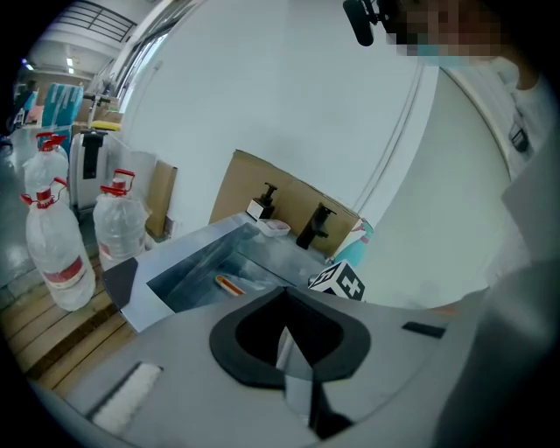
Operator: What's the z-distance of the sink at column 188, row 255 from the camera in meters?
Robot: 0.201
